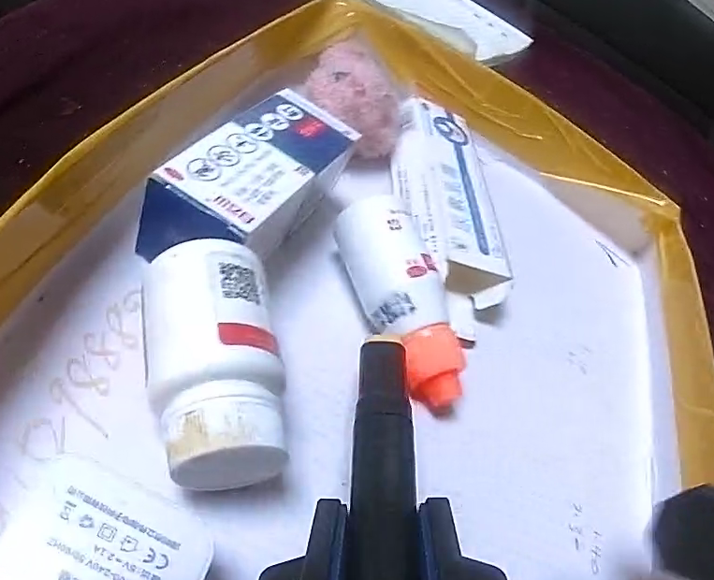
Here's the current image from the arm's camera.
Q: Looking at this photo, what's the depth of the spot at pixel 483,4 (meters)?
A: 0.504 meters.
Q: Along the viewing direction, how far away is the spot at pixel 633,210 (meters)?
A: 0.284 meters.
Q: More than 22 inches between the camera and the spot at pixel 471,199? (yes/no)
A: No.
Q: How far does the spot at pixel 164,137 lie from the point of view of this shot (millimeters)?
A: 176 millimeters.
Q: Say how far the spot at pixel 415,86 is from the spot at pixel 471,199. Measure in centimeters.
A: 8.9 centimeters.
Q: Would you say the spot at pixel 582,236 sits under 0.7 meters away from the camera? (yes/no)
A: Yes.
